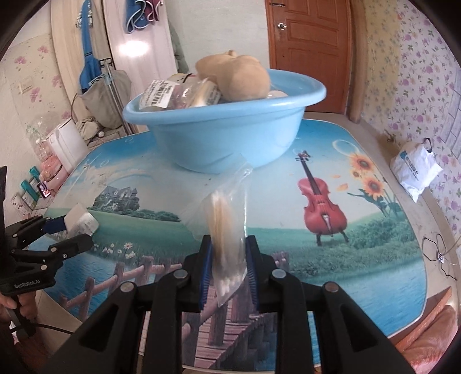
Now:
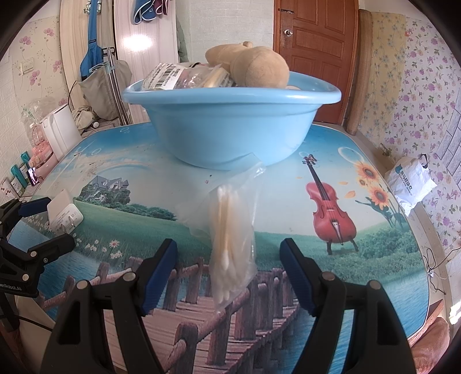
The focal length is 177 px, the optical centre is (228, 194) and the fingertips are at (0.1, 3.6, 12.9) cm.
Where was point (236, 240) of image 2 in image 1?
[229, 239]
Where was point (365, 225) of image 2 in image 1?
[357, 217]
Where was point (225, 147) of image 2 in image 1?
[219, 154]
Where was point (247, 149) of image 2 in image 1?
[239, 153]
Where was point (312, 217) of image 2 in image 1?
[303, 212]
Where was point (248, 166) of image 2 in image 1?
[238, 169]
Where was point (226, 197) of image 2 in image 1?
[219, 202]
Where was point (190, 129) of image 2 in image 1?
[185, 141]
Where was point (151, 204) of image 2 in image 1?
[158, 209]
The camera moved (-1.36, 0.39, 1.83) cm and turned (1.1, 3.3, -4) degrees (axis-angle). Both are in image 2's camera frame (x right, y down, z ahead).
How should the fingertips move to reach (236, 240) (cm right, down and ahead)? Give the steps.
In image 1: (229, 239)
Lens distortion: small
Without the rotation = (229, 239) rotated by (-1.1, -3.3, 4) degrees = (215, 242)
Parallax in x = 215 − 236 = -21 px
Pixels from centre = 215 − 228 = -13 px
Depth = (focal length × move right − pixels from centre × move ahead) ÷ parallax = (177 × (-1.36) − (-13) × 1.83) ÷ (-21) = (-240.72 − (-23.79)) ÷ (-21) = -216.93 ÷ (-21) = 10.3 cm
Right of the camera = (x − centre x) × depth ÷ focal length = (236 − 228) × 10.3 ÷ 177 = 0.5 cm
Down from the camera = (y − centre y) × depth ÷ focal length = (240 − 194) × 10.3 ÷ 177 = 2.7 cm
Offset = (right, down, depth) − fingertips = (0.5, 2.7, 10.3) − (0.1, 3.6, 12.9) = (0.4, -0.9, -2.6) cm
Between the fingers? maybe
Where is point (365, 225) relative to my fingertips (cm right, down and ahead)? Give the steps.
In image 1: (357, 217)
Lens distortion: too large to triangulate
Depth ≈ 13.1 cm
Right of the camera ≈ 13.2 cm
Down from the camera ≈ 3.0 cm
Offset = (right, down, depth) − fingertips = (13.2, 3.0, 13.1) − (0.1, 3.6, 12.9) = (13.1, -0.6, 0.2) cm
Between the fingers? no
